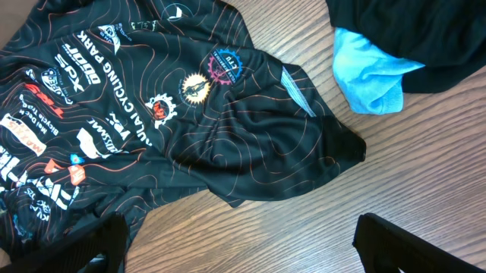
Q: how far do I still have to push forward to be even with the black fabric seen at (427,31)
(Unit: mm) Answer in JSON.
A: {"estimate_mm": 146}
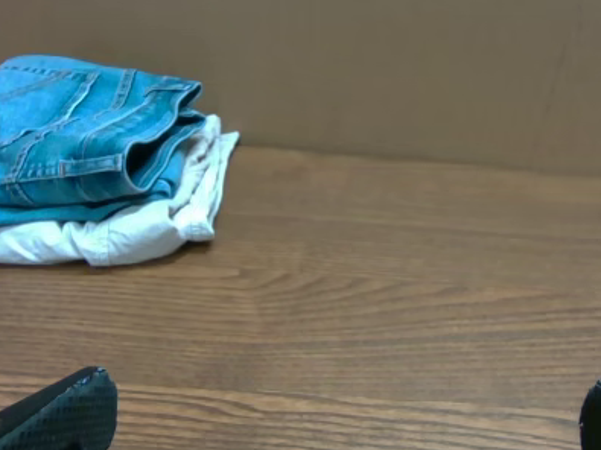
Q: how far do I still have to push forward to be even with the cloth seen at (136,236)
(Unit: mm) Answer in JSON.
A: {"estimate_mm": 261}
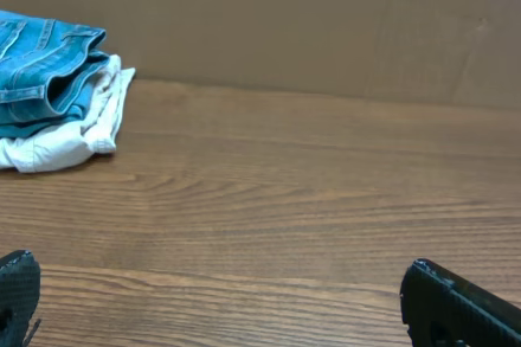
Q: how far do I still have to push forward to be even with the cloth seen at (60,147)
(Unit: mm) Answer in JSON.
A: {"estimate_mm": 262}
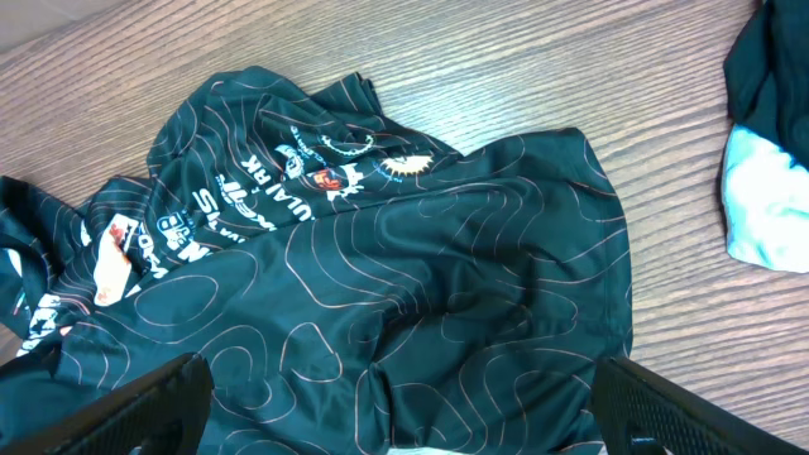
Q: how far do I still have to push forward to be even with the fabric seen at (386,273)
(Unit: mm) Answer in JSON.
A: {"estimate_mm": 196}
